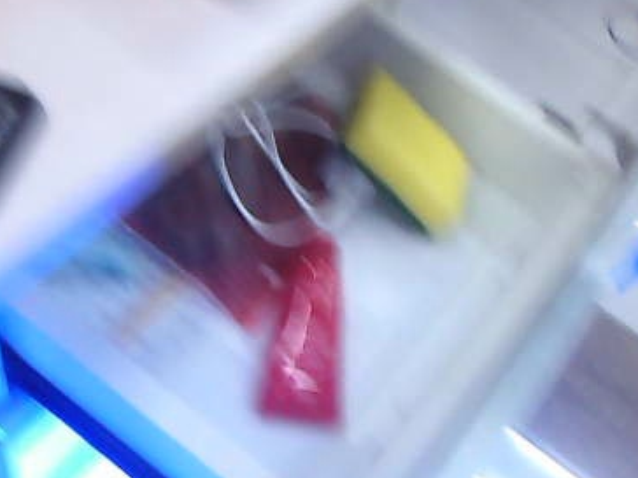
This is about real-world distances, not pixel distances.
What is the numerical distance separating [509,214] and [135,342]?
0.301 m

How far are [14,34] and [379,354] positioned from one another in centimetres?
28.2

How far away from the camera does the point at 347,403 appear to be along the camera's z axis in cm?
48.5

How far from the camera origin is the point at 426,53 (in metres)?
0.591

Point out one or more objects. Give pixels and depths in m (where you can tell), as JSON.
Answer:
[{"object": "open drawer", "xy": [467, 398]}, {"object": "sponge", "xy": [409, 149], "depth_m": 0.546}]

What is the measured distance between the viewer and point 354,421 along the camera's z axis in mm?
479

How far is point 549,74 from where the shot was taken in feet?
5.653

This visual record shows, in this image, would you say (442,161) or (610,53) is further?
(610,53)

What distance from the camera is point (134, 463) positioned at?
431mm

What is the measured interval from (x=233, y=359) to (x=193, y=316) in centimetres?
3.8

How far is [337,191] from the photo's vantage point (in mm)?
561

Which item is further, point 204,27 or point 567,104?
point 567,104

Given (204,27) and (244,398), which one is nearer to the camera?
(204,27)

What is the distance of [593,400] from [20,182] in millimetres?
1141

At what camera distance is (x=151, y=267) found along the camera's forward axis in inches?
19.69

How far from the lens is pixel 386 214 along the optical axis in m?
0.578

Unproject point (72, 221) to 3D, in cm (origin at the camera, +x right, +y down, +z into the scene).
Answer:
(-10.0, -0.7, 32.4)

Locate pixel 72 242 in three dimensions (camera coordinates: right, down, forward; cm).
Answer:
(-10.4, 0.2, 33.6)
